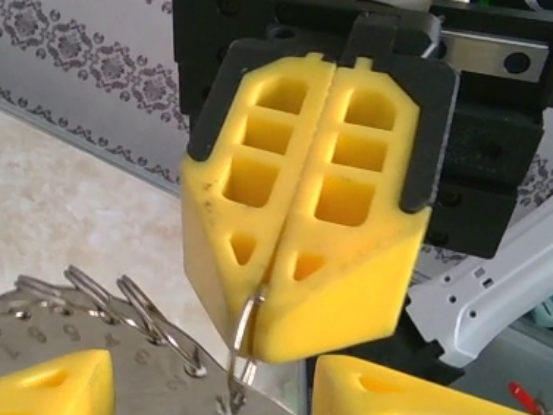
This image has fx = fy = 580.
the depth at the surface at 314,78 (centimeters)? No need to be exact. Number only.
13
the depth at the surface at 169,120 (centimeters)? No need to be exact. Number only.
75
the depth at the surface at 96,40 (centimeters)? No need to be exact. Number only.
69
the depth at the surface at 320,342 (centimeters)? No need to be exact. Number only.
11
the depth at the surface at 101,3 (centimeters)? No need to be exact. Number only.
66
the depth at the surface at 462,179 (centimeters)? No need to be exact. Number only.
17
